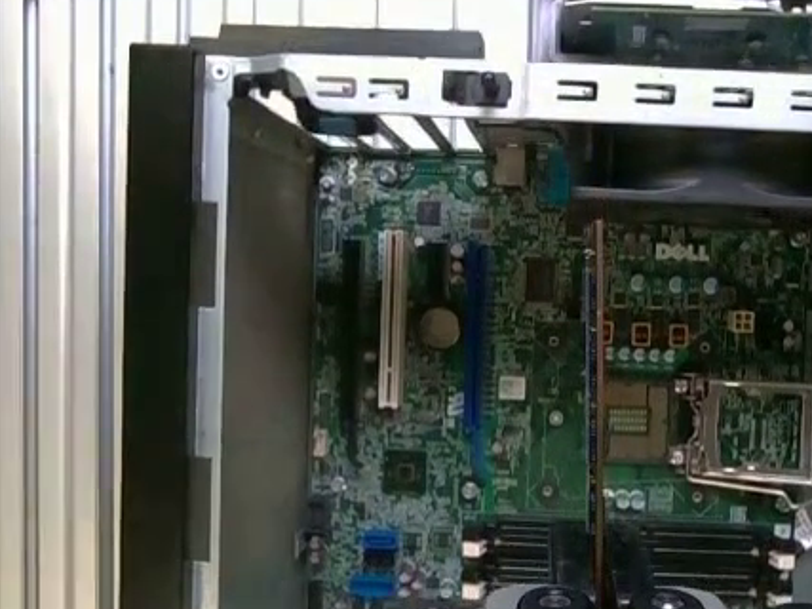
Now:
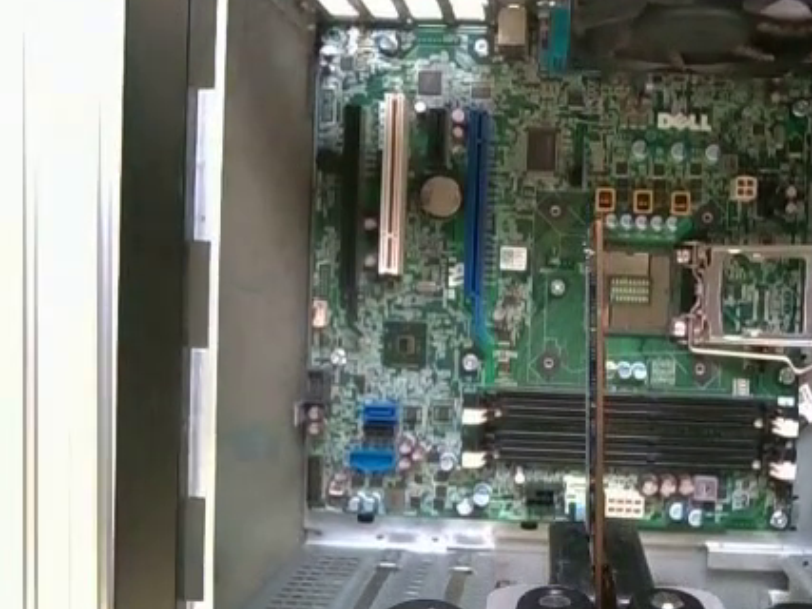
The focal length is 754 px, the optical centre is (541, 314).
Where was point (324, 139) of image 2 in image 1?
[323, 269]
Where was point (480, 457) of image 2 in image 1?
[479, 588]
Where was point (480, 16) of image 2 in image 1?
[478, 149]
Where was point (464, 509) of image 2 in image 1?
out of view
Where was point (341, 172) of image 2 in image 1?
[340, 302]
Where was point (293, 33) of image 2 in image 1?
[292, 171]
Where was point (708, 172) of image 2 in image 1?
[706, 302]
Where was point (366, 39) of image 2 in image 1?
[364, 169]
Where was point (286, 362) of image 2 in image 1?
[287, 491]
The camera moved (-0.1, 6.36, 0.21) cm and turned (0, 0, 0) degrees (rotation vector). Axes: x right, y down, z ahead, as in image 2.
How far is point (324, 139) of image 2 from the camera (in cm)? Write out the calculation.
Same point in image 1: (323, 269)
Lens distortion: small
With the camera's turn undone = (323, 269) rotated by (0, 0, 0) degrees = (323, 269)
Parallax in y = 269 - 139 = 130 px
Pixels from centre = 269 - 314 = -45 px
Depth = (focal length * move down - pixels from centre * move ahead) / parallax = (754 * 6.36 - (-45) * 0.21) / 130 = (4795.44 - (-9.45)) / 130 = 4804.89 / 130 = 37.0 cm
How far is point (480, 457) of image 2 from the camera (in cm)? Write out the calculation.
Same point in image 1: (479, 588)
Lens distortion: small
With the camera's turn undone = (479, 588) rotated by (0, 0, 0) degrees = (479, 588)
Parallax in y = 588 - 457 = 131 px
Pixels from centre = 588 - 314 = 274 px
Depth = (focal length * move down - pixels from centre * move ahead) / parallax = (754 * 6.36 - 274 * 0.21) / 131 = (4795.44 - 57.54) / 131 = 4737.9 / 131 = 36.2 cm
